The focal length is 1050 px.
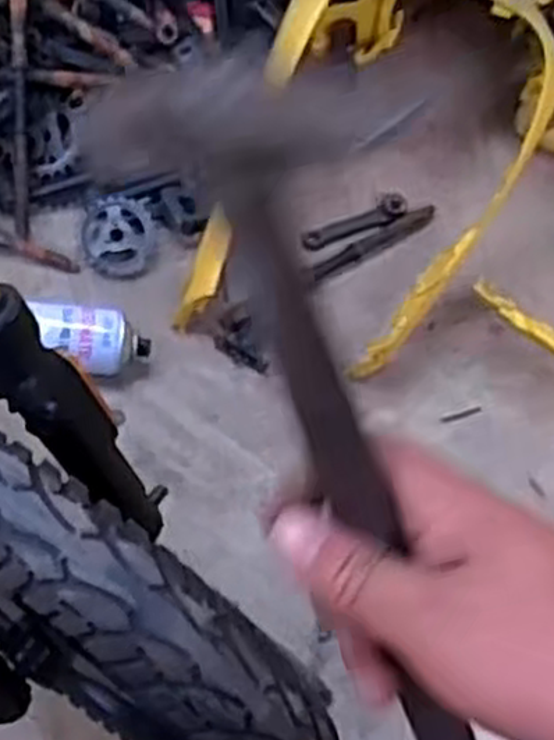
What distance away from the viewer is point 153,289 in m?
1.148

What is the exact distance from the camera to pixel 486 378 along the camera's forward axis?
3.937 ft

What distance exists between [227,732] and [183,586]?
0.074 m

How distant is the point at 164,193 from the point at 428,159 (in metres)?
0.343

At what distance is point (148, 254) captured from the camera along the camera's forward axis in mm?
1166

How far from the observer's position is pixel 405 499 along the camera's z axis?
0.332 meters

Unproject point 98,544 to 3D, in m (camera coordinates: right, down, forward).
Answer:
(-0.081, 0.079, 0.466)

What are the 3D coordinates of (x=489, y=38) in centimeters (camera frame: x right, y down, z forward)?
(25.6, -40.6, 139.1)

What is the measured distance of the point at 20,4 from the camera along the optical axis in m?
1.120

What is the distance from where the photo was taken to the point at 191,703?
0.476 m

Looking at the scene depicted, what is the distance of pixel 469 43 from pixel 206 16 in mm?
338

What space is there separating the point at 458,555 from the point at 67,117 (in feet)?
3.228

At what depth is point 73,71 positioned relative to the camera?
3.890ft

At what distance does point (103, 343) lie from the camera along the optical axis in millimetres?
1046

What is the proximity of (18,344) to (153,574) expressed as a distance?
0.163m

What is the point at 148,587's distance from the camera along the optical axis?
0.466 m

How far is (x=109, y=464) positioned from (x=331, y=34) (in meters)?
0.918

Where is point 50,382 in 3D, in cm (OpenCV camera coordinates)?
(-12.7, 0.7, 57.7)
